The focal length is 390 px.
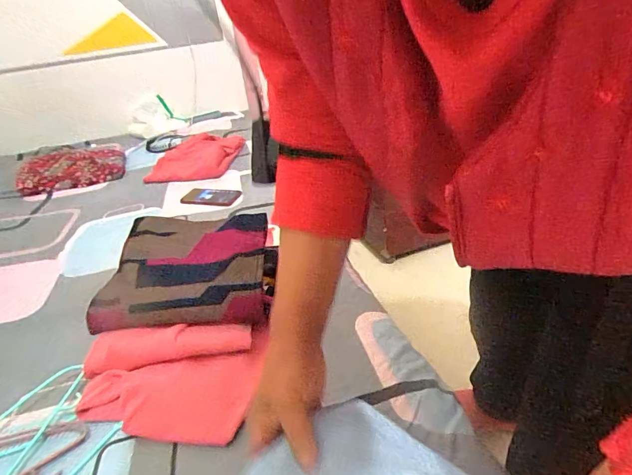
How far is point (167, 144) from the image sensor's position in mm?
1428

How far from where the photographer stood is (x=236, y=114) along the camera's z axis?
169.6 centimetres

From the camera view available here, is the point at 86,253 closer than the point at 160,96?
Yes

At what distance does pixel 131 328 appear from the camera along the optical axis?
56.2 centimetres

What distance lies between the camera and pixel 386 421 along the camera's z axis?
1.274ft

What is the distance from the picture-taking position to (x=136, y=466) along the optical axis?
0.47 m

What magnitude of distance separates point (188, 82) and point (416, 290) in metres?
1.29

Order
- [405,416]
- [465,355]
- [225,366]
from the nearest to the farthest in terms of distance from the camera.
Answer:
1. [405,416]
2. [225,366]
3. [465,355]

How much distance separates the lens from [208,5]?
5.660 feet

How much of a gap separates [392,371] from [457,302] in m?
0.97

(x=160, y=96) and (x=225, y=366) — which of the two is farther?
(x=160, y=96)

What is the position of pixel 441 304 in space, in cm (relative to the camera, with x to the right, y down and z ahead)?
(45.8, 24.3, 144.0)

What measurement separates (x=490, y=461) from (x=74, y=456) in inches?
19.49

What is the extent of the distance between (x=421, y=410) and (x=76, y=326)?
78.4cm

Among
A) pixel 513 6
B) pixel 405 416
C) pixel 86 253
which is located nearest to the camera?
pixel 513 6

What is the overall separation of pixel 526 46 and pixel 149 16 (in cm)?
174.5

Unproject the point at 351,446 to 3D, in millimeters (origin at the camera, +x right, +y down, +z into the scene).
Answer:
(32, 187, 354)

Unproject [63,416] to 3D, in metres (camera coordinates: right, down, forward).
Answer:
(-0.341, 0.241, 0.533)

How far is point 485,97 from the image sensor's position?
18.7cm

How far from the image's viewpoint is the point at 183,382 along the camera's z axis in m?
0.54

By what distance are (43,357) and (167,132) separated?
964 millimetres

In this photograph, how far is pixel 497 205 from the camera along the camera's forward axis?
21.5cm

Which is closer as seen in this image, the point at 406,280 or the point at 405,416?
the point at 405,416
